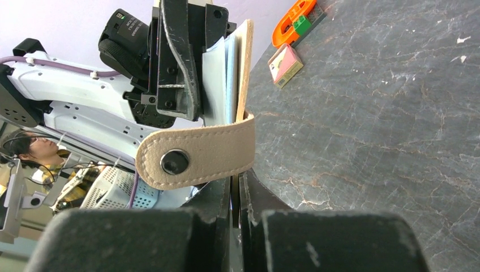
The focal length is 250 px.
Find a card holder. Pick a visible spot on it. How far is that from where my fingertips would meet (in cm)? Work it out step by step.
Where the fingertips would meet: pixel (236, 164), depth ≈ 15.0 cm
Card holder: pixel (189, 157), depth ≈ 8.8 cm
Ahead = object depth − fingertip depth = 8.8 − 15.0 = -6.2 cm
Right of the fingertips ≈ -1.6 cm
Down from the fingertips ≈ -0.9 cm
Distance = √(ahead² + right² + down²) = √((-6.2)² + (-1.6)² + (-0.9)²) = 6.5 cm
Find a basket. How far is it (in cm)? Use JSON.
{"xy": [108, 194], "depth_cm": 75.1}
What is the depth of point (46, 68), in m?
0.35
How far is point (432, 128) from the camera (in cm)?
22.8
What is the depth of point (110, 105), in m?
0.35
